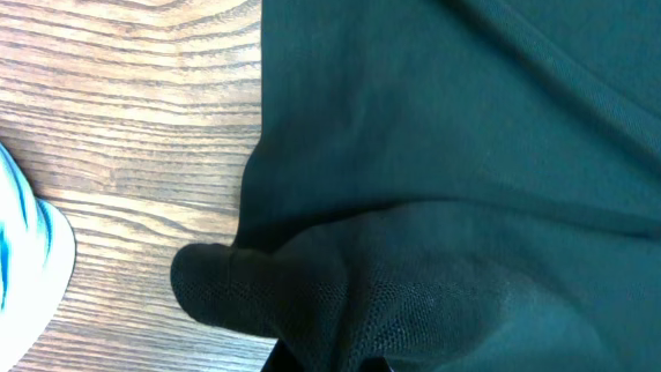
Is distance camera to the surface at (91, 254) smaller than 0.3 m?
A) Yes
B) No
Answer: A)
Depth reading at the surface at (591, 253)?
A) 0.109 m
B) 0.358 m
C) 0.197 m
Answer: C)
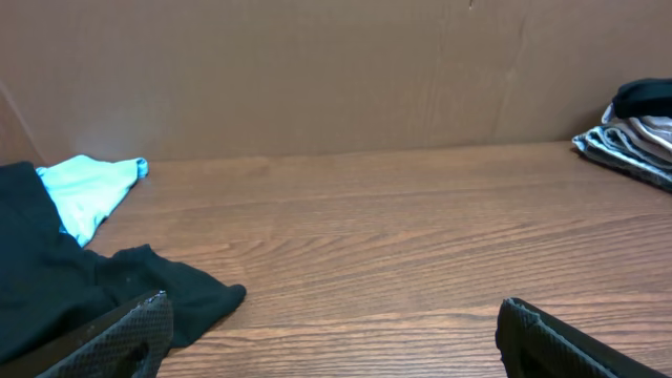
Is distance camera to the surface at (616, 185) smaller than 0.9 m?
A) Yes
B) No
Answer: A)
Depth reading at the surface at (240, 210)?
A) 0.261 m
B) 0.456 m
Answer: B)
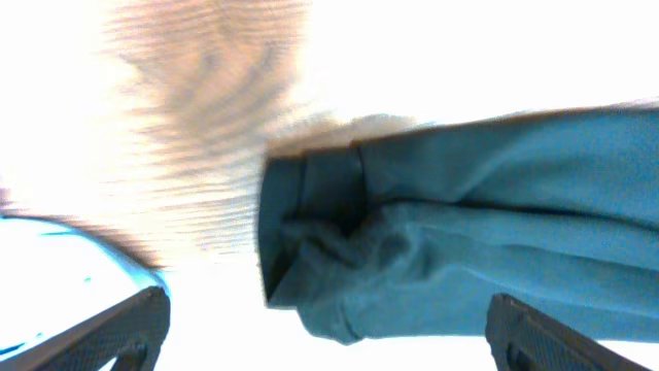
Is distance camera to the surface at (539, 82) smaller than 0.08 m?
A) Yes
B) No
Answer: B)
Depth reading at the surface at (126, 221)?
A) 0.210 m
B) 0.389 m
Answer: A)
